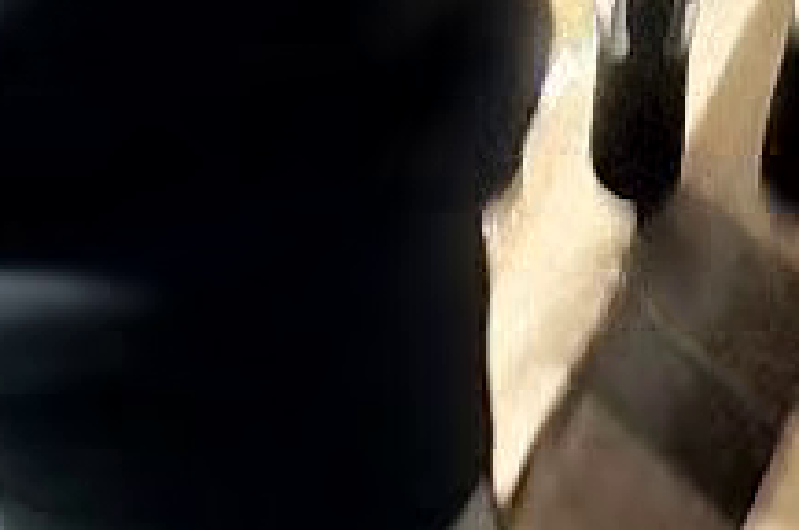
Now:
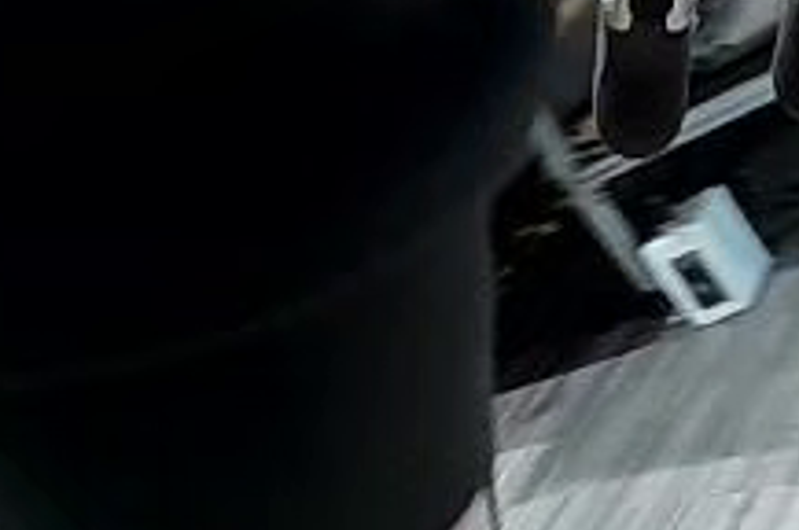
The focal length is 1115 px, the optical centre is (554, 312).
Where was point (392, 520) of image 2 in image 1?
on the gripper
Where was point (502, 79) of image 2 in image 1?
on the gripper
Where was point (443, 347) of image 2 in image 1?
on the gripper
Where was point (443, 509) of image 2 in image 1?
on the gripper
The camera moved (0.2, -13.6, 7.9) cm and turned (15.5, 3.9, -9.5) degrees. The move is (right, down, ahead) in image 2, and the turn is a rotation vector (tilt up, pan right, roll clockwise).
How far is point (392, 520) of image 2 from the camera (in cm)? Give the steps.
In image 1: it moves with the camera, so can't triangulate
Estimated depth ≈ 7.2 cm
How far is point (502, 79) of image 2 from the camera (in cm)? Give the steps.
In image 1: it moves with the camera, so can't triangulate
Estimated depth ≈ 6.3 cm
